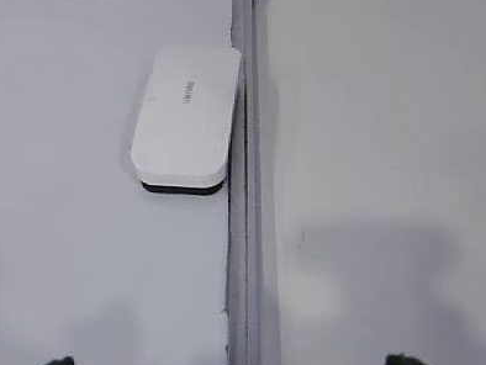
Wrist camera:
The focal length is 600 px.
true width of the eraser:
6 cm.
